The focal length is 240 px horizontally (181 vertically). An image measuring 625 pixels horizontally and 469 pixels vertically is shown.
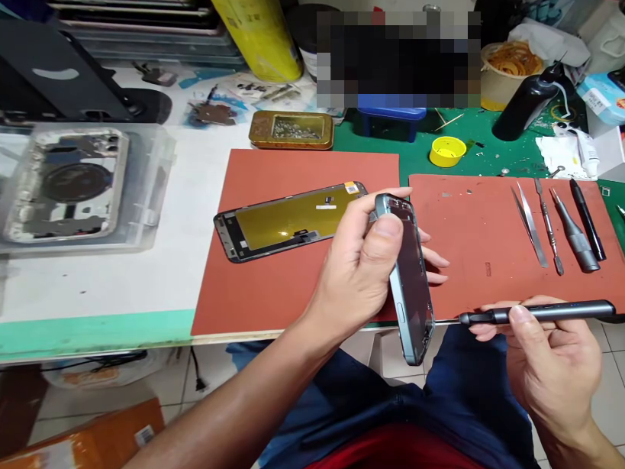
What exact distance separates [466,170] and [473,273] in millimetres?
172

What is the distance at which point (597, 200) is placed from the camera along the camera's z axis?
0.664 feet

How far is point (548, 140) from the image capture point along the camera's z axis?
0.809ft

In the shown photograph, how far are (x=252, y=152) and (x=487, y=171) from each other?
280 mm

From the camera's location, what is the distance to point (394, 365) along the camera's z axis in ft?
3.00

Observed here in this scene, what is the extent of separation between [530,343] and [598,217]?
239 millimetres

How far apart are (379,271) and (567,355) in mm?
180

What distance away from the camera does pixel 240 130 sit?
35.3cm

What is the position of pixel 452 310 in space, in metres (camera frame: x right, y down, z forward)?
(0.130, 0.099, 0.204)

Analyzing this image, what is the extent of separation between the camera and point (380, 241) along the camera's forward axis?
0.14m

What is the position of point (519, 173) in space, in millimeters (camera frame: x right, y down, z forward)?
(252, -107, 244)

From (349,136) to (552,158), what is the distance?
269 millimetres

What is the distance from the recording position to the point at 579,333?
4.94 inches

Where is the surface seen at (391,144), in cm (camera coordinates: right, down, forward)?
(9.6, -15.0, 30.3)

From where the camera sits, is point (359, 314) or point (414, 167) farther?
point (414, 167)

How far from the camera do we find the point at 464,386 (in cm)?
32.6

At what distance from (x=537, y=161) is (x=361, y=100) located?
0.24 m

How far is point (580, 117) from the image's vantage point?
0.25m

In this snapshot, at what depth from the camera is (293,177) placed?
0.30 m
